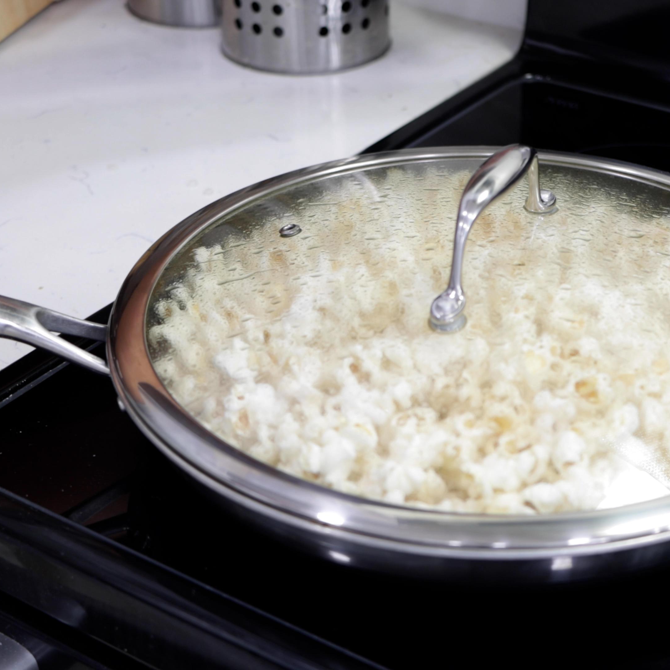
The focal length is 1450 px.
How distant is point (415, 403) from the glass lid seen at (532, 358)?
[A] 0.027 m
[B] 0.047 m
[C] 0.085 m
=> [B]
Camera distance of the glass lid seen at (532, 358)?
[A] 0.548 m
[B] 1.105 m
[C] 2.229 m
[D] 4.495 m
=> [A]
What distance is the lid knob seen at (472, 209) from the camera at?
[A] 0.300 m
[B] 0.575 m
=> [B]
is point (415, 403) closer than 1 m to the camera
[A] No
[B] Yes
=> [B]
